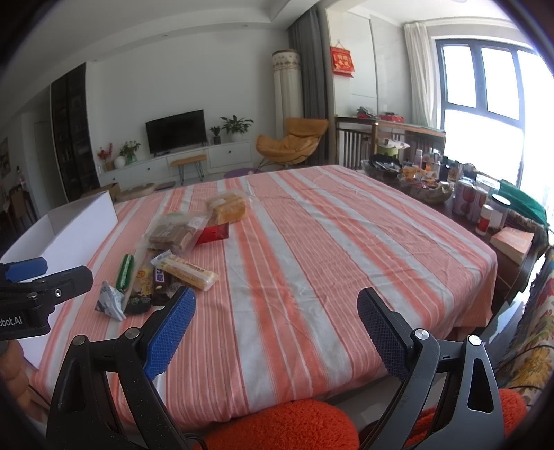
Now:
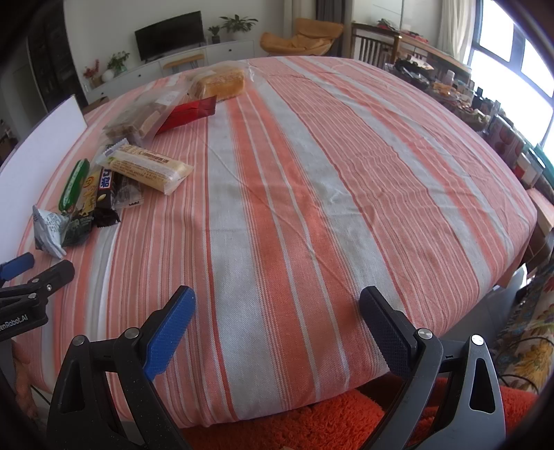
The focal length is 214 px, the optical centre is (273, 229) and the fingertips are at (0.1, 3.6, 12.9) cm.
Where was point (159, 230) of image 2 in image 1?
[201, 311]
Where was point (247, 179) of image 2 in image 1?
[252, 284]
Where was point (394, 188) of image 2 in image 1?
[342, 280]
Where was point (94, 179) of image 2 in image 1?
[145, 273]
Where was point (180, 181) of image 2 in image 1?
[212, 284]
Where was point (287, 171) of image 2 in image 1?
[275, 278]
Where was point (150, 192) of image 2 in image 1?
[191, 288]
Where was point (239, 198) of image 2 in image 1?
[248, 294]
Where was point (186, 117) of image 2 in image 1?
[209, 238]
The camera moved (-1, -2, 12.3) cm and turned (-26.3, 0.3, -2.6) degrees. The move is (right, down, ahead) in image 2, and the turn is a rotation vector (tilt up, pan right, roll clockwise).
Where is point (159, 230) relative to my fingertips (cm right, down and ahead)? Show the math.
Match in image 1: (201, 311)
Lens distortion: large, but it mostly cancels out here
Without the rotation = (201, 311) rotated by (26.3, -0.3, 2.6) degrees = (203, 206)
Shift in x = 203 − 159 = 44 px
Pixels from centre = 203 − 273 = -70 px
Depth = (focal length × move right − pixels from centre × move ahead) ÷ shift = (214 × (-1) − (-70) × 12.3) ÷ 44 = (-214 − (-861)) ÷ 44 = 647 ÷ 44 = 14.7 cm
Right of the camera ≈ -8.7 cm
Down from the camera ≈ 0.1 cm
From the fingertips = (right, down, depth) − fingertips = (-8.7, 0.1, 14.7) − (0.1, 3.6, 12.9) = (-8.8, -3.5, 1.8) cm
Would closing now pinch that exact spot? no
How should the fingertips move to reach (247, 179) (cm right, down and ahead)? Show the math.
Match in image 1: (252, 284)
Lens distortion: small
Without the rotation = (252, 284) rotated by (26.3, -0.3, 2.6) degrees = (251, 183)
Shift in x = 251 − 247 = 4 px, too small to triangulate
Depth ≈ 16.7 cm
Right of the camera = (x − centre x) × depth ÷ focal length = (247 − 273) × 16.7 ÷ 214 = -2.0 cm
Down from the camera = (y − centre y) × depth ÷ focal length = (179 − 229) × 16.7 ÷ 214 = -3.9 cm
From the fingertips = (right, down, depth) − fingertips = (-2.0, -3.9, 16.7) − (0.1, 3.6, 12.9) = (-2.1, -7.5, 3.8) cm
Would closing now pinch that exact spot? no
